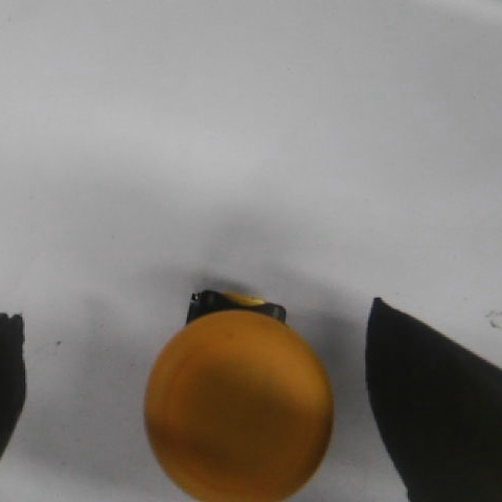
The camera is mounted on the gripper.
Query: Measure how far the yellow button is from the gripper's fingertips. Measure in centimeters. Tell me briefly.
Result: The separation between the fingertips and the yellow button measures 1.5cm.
